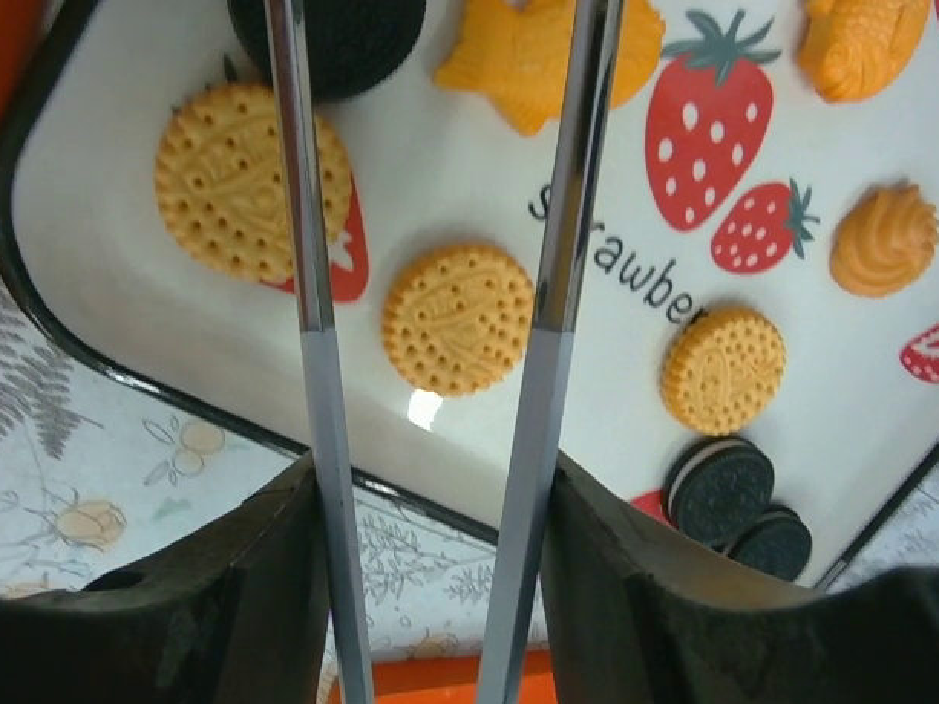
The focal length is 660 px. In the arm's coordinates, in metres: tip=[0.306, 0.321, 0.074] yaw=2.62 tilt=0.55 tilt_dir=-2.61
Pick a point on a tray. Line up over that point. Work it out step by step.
Tray: at (187, 332)
Spot straight below the gripper: (383, 364)
Gap right in the image ≈ -0.054 m
Gap up in the image ≈ 0.013 m
Image right, in the arm's axes = (cos(yaw), sin(yaw)) = (cos(2.62), sin(2.62)) = (-0.867, 0.498)
Image up, in the arm's axes = (-sin(yaw), cos(yaw)) = (-0.498, -0.867)
Move = gap right · image right + gap up · image up = -0.054 · (-0.867, 0.498) + 0.013 · (-0.498, -0.867) = (0.040, -0.038) m
Goal = tip + move = (0.306, 0.321) + (0.040, -0.038) = (0.346, 0.283) m
Distance to move = √(0.040² + (-0.038)²) = 0.055 m
Lined up before moving (within 0.02 m)? 0.055 ≥ 0.02, so no
